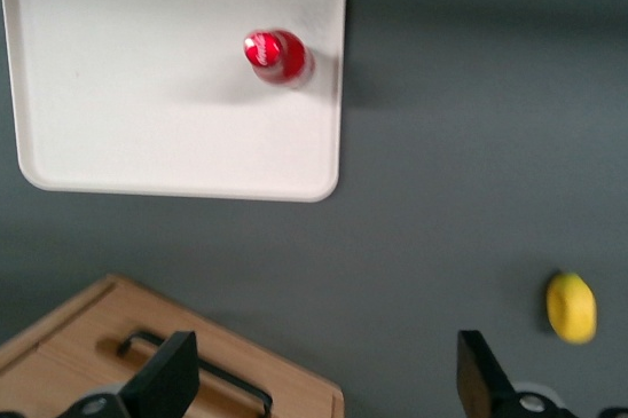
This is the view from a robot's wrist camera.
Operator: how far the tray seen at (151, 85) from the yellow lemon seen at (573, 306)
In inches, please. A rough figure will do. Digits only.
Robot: 22
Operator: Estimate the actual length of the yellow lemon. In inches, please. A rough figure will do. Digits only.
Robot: 3
